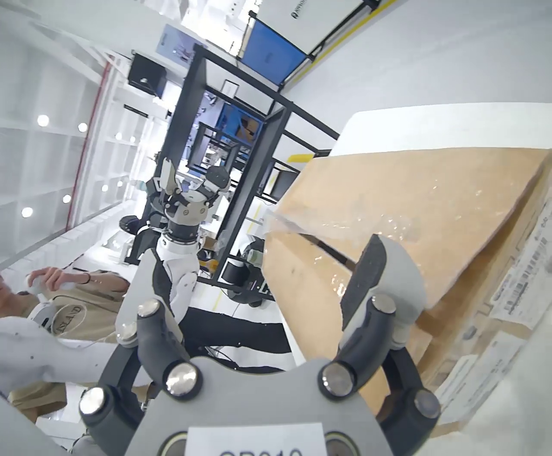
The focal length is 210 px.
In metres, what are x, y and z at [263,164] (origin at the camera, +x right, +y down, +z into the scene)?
(-0.011, -0.256, 0.776)

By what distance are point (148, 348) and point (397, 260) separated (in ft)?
0.30

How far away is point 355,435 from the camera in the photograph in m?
0.05

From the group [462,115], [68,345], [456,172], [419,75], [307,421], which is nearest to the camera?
[307,421]

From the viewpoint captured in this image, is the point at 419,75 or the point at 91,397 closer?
the point at 91,397

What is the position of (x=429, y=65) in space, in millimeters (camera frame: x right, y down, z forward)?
(1003, -1037, 1128)

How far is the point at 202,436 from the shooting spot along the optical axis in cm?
5.2

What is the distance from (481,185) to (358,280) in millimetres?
121

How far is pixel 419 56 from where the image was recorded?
1.22 meters

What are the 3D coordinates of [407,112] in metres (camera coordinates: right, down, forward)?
(0.297, -0.255, 0.407)

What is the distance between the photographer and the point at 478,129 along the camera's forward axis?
274 millimetres

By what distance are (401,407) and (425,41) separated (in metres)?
2.02

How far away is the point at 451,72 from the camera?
0.99m

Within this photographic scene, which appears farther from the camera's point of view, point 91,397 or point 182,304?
point 182,304

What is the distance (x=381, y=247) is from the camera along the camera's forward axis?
3.29 inches

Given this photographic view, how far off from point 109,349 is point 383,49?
2.54 meters

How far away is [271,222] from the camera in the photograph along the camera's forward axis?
41.4 cm

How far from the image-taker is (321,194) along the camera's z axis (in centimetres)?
29.6

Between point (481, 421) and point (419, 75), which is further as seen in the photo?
point (419, 75)

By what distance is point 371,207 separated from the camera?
0.20 m

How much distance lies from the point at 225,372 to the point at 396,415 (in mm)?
56

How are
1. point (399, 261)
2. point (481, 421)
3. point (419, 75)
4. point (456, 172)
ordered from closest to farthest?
point (399, 261), point (456, 172), point (481, 421), point (419, 75)

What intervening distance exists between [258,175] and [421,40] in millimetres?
1607
